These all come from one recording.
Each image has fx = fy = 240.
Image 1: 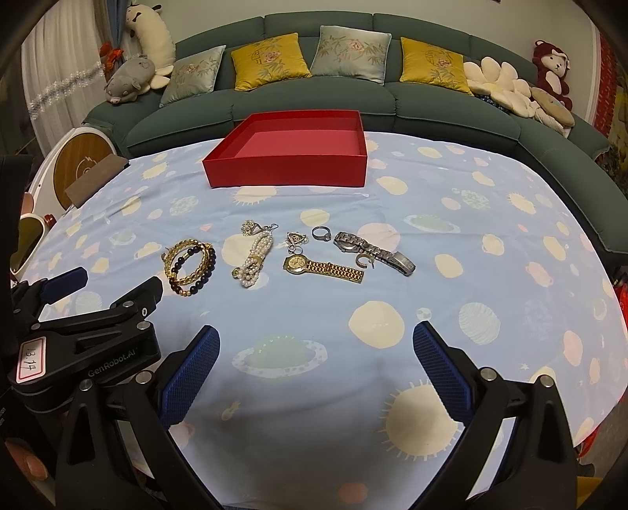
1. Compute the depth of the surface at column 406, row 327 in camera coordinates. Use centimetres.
18.9 centimetres.
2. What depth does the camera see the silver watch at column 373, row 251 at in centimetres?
24.7 centimetres.
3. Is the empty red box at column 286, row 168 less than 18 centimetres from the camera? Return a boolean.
False
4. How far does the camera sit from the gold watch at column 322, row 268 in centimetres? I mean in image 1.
23.6 centimetres.
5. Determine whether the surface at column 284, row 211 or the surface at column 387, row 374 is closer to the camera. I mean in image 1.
The surface at column 387, row 374.
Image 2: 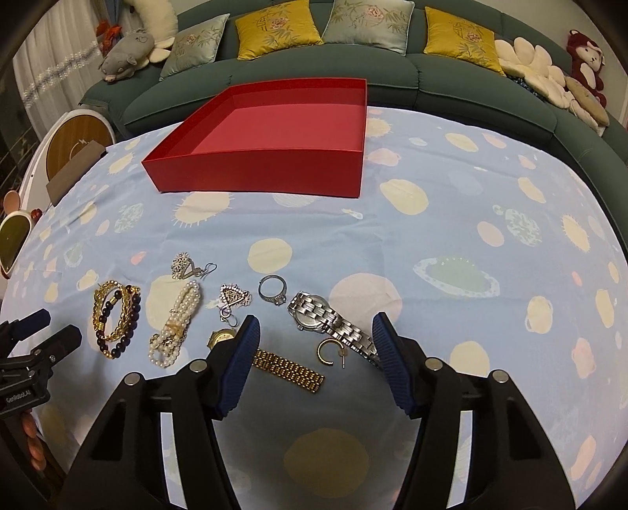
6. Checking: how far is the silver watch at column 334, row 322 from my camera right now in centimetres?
14.7 centimetres.
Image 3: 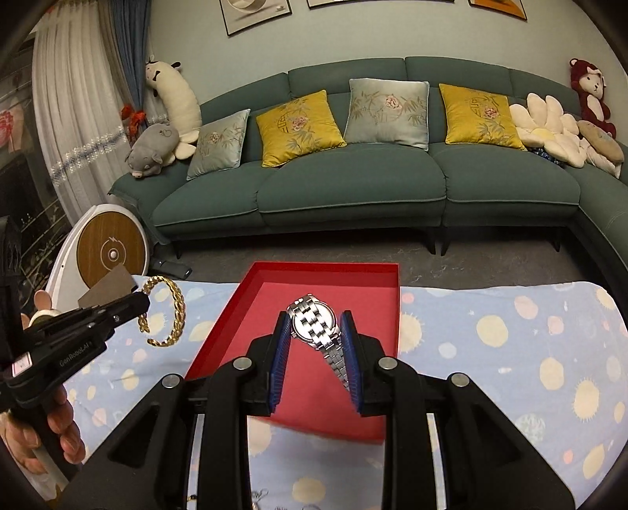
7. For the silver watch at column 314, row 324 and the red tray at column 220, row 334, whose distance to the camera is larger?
The red tray.
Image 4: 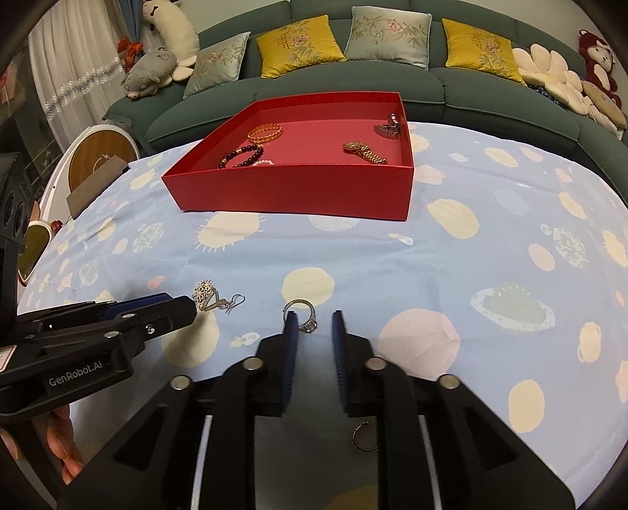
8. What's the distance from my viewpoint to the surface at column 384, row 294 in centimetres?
14.5 centimetres.
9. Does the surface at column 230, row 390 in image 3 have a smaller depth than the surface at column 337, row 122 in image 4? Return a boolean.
True
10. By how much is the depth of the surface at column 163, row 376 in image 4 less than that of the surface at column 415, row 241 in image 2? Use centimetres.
5.2 centimetres.
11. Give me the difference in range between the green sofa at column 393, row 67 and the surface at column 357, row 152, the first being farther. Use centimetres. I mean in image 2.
46.0 centimetres.
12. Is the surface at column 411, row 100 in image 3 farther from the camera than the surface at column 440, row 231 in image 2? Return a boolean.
True
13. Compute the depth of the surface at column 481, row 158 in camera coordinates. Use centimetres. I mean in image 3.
72.0 centimetres.
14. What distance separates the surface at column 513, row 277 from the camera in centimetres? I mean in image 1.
21.0 centimetres.
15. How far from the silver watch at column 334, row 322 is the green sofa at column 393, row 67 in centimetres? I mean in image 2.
89.5 centimetres.
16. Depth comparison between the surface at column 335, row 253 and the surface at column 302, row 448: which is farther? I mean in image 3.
The surface at column 335, row 253.
